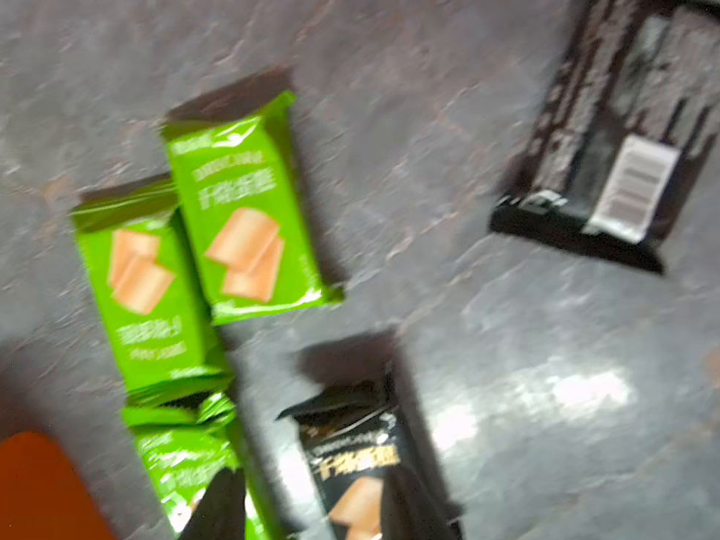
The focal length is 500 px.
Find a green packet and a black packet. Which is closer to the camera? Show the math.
Green packet: pixel (234, 162), depth ≈ 17.6 cm
Black packet: pixel (667, 39), depth ≈ 13.9 cm
Compare the depths: 13.9 < 17.6
Answer: black packet
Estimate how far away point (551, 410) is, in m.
0.18
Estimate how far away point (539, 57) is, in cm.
16.0
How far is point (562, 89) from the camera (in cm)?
15.2
